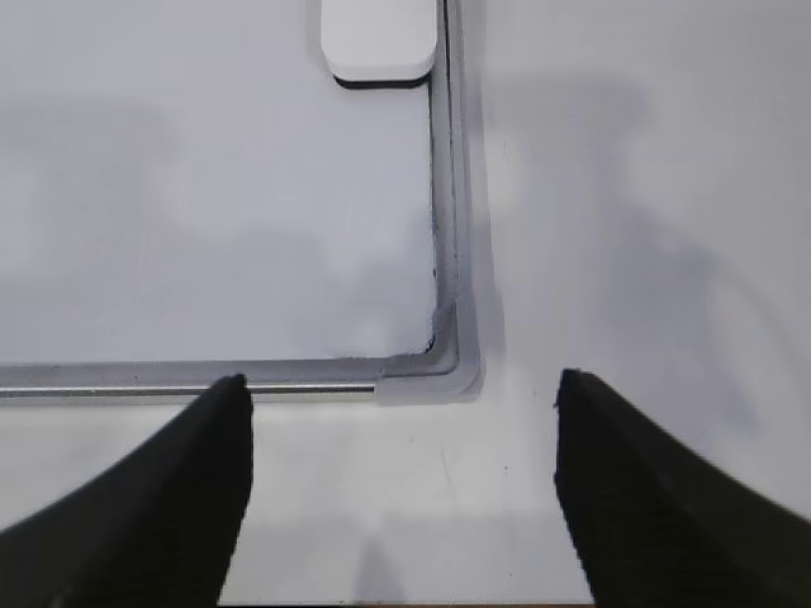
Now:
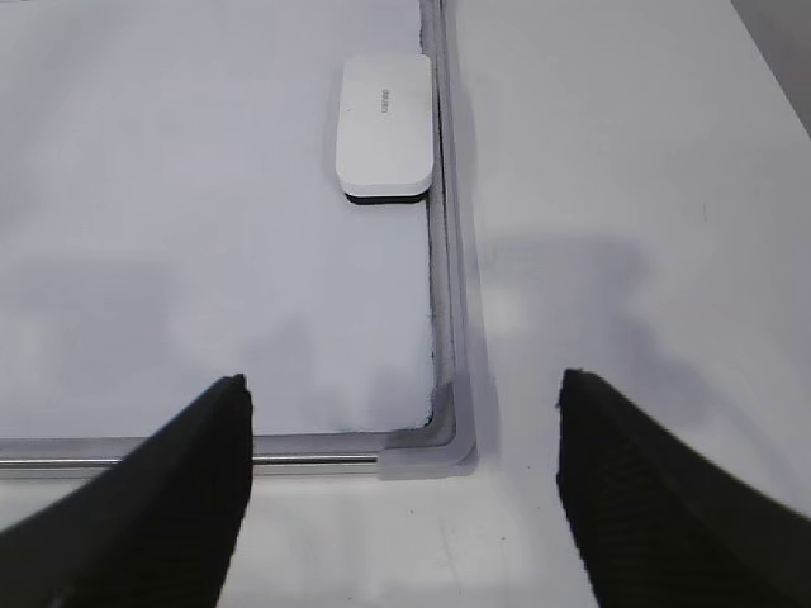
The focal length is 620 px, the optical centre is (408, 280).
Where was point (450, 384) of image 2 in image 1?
[453, 305]
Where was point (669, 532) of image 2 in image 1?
on the gripper
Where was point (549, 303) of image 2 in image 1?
[565, 209]
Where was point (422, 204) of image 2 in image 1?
[423, 89]
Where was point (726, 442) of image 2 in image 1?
[749, 366]
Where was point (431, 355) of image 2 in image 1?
[433, 271]
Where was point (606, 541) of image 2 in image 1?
on the gripper
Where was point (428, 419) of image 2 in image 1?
[429, 344]
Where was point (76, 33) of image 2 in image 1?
out of view
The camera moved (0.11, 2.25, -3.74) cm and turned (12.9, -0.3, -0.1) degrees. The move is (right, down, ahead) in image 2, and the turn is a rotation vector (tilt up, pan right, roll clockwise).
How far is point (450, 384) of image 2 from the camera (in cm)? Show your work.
Same point in image 1: (453, 305)
Lens distortion: small
Corrected for the turn = (453, 305) rotated by (-12.9, 0.3, 0.1) degrees = (458, 449)
Parallax in y = 449 - 384 = 65 px
Pixels from centre = 449 - 280 = 169 px
Depth = (focal length * move down - pixels from centre * move ahead) / parallax = (620 * 2.25 - 169 * (-3.74)) / 65 = (1395 - (-632.06)) / 65 = 2027.06 / 65 = 31.2 cm
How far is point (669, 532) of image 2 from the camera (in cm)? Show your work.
Same point in image 1: it moves with the camera, so can't triangulate
Estimated depth ~ 8.0 cm
